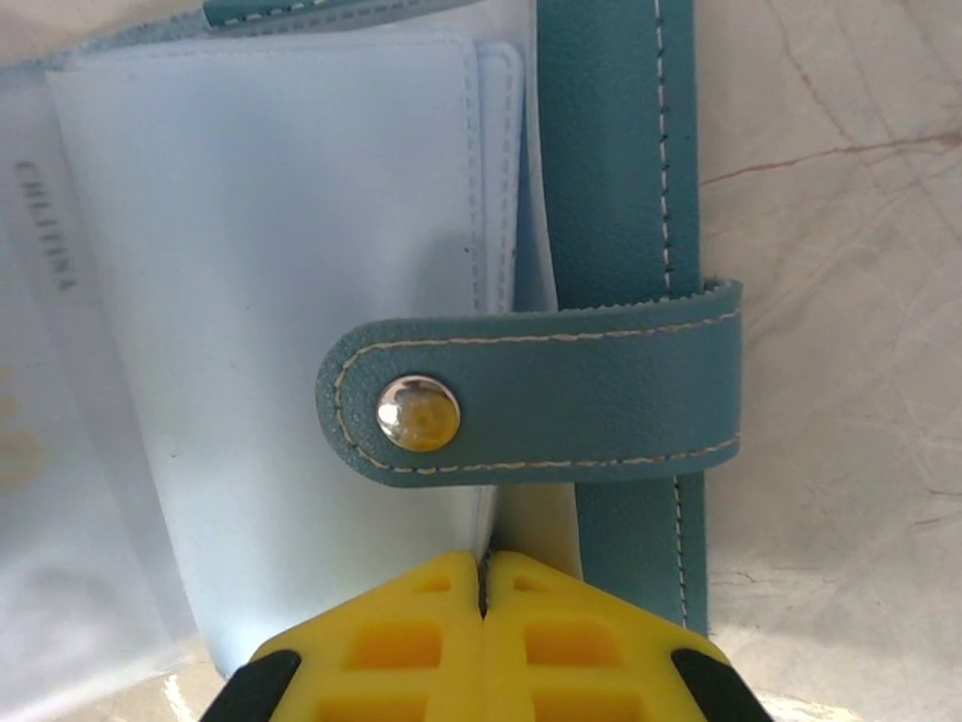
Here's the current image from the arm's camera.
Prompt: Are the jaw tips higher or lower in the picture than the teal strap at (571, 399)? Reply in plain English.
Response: The jaw tips are lower in the picture.

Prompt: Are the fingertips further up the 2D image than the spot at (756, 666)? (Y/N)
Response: Y.

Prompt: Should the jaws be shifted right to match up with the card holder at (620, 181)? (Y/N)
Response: Y

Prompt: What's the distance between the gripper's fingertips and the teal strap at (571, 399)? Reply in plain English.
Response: Measured from the fingertips, the teal strap at (571, 399) is 1.7 in away.

